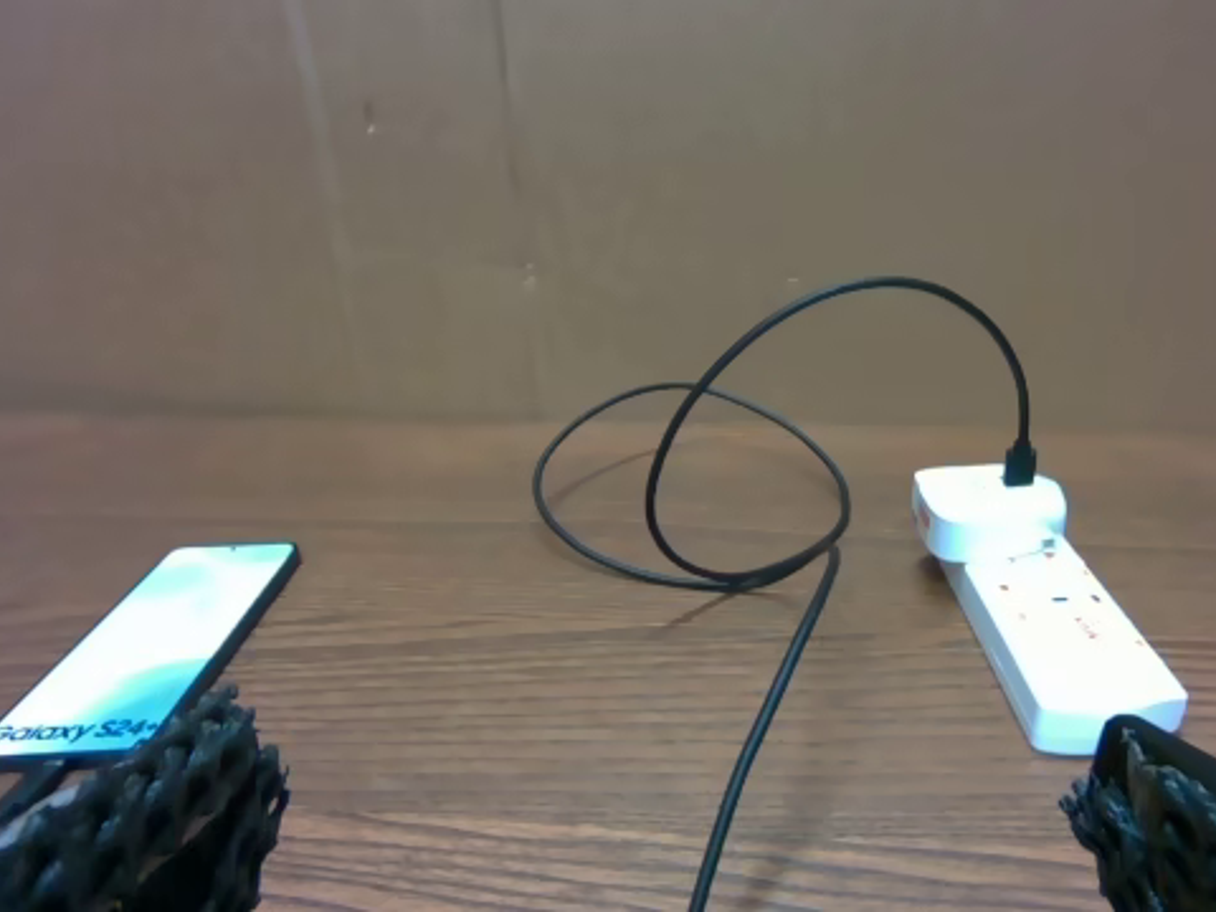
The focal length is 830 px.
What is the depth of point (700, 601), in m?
0.43
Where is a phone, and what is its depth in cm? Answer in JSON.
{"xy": [153, 654], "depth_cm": 38.4}
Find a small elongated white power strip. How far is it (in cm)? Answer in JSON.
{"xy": [1083, 672], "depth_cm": 33.5}
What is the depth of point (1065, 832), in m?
0.30
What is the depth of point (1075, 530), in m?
0.48
